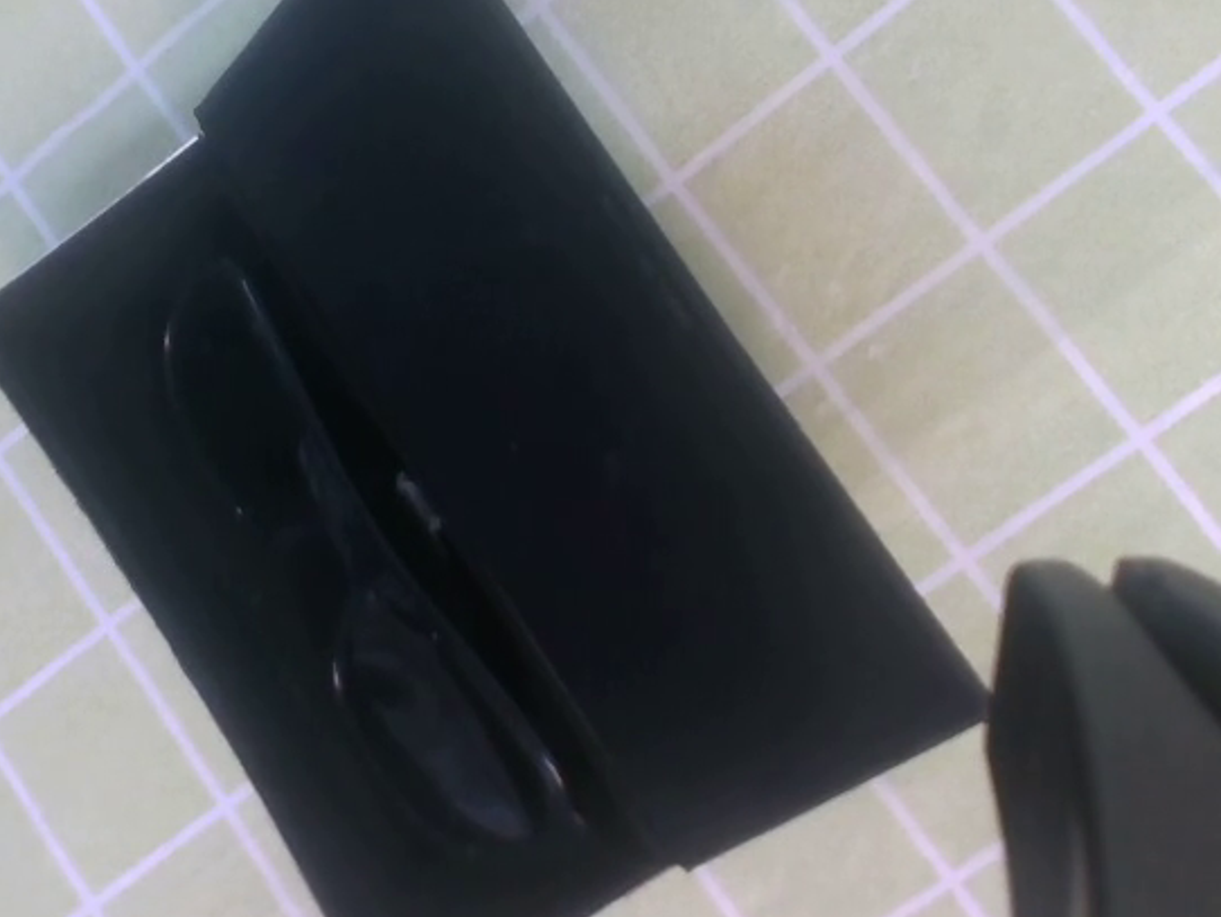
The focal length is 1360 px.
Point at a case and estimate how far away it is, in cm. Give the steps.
Location: (591, 463)
Opposite edges: (191, 142), (697, 864)
Size in the image = sqrt((697 - 191)**2 + (864 - 142)**2) = 882 px
Actual size ~ 16.6 cm
Depth = focal length * actual size / size in the image = 1360 * 16.6 / 882 = 25.6 cm
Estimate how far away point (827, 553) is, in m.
0.22
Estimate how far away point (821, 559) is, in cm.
22.1
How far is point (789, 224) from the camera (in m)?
0.28
